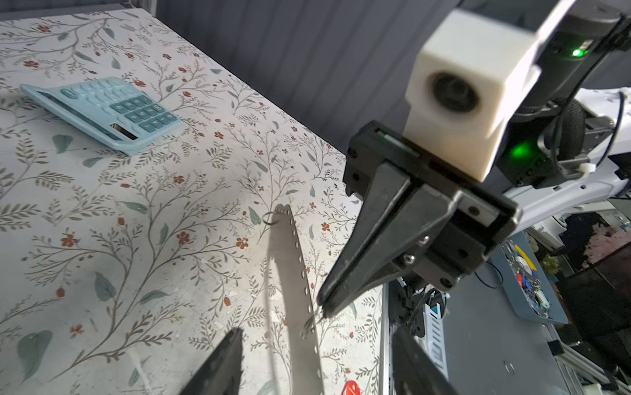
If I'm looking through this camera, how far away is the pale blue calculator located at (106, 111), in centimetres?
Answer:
Roughly 35.1 cm
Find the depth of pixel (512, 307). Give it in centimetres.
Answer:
Roughly 65.3 cm
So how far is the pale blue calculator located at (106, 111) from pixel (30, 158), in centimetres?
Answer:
Roughly 9.7 cm
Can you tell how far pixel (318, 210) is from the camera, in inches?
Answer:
Roughly 19.4 in
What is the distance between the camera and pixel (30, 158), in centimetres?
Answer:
Roughly 29.4 cm
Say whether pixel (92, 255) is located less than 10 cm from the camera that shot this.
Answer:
Nope
